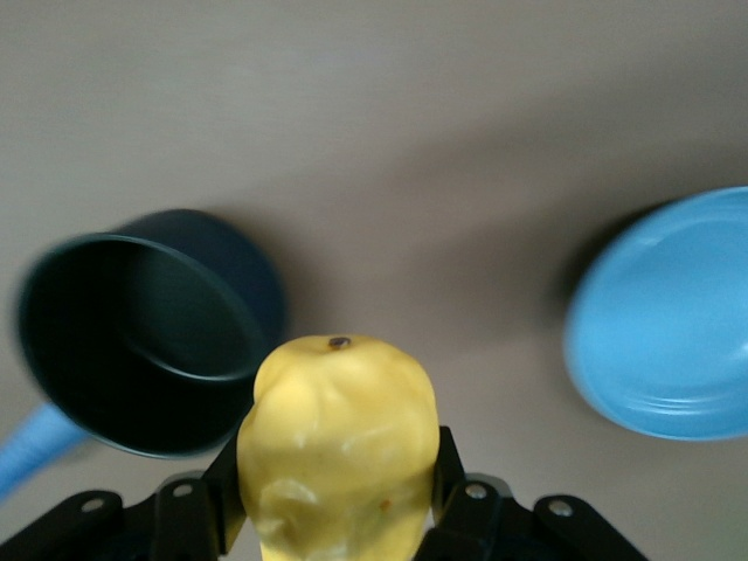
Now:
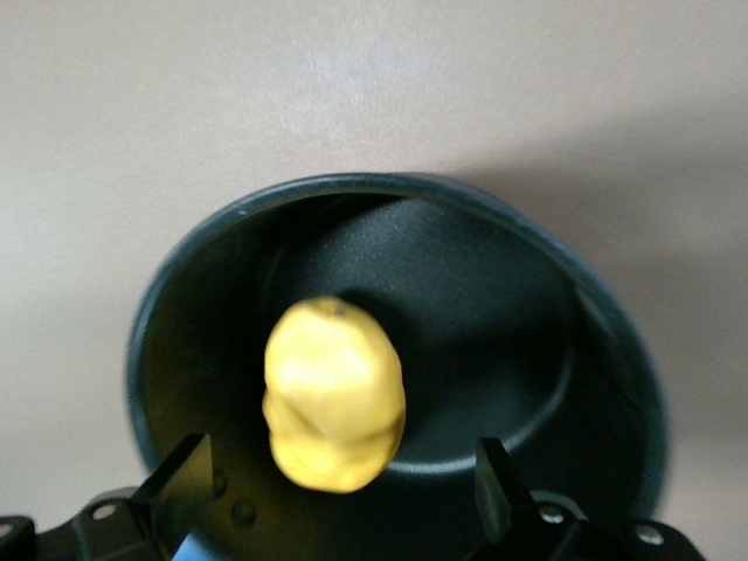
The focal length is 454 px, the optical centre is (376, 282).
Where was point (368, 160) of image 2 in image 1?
[155, 206]
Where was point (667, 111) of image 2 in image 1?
[302, 175]
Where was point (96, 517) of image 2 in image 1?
on the gripper
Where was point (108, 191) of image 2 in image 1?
out of view
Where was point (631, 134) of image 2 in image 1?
[288, 187]
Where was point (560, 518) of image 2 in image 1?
on the gripper
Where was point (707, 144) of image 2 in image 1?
[325, 191]
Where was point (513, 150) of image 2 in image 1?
[231, 197]
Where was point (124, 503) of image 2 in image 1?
on the gripper
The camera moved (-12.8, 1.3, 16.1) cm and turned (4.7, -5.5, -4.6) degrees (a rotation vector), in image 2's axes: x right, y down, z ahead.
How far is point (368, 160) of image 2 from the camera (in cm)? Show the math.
Match in image 1: (155, 206)
Lens distortion: small
Without the rotation = (155, 206) rotated by (-4.7, 5.5, 4.6) degrees = (214, 231)
Parallax in x = 214 - 368 = -154 px
Pixels from centre = 214 - 376 = -162 px
Depth = (focal length * move right - pixels from centre * move ahead) / parallax = (454 * (-12.8) - (-162) * 16.1) / (-154) = (-5811.2 - (-2608.2)) / (-154) = -3203 / (-154) = 20.8 cm
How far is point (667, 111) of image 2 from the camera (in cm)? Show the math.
Match in image 1: (302, 175)
Lens distortion: small
Without the rotation = (302, 175) rotated by (-4.7, 5.5, 4.6) degrees = (354, 211)
Parallax in x = 354 - 667 = -313 px
Pixels from centre = 354 - 376 = -22 px
Depth = (focal length * move right - pixels from centre * move ahead) / parallax = (454 * (-12.8) - (-22) * 16.1) / (-313) = (-5811.2 - (-354.2)) / (-313) = -5457 / (-313) = 17.4 cm
